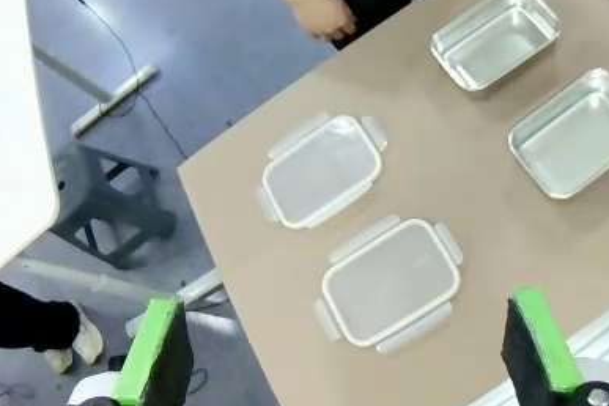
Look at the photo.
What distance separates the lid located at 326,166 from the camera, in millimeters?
912mm
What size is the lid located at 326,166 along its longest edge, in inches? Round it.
9in
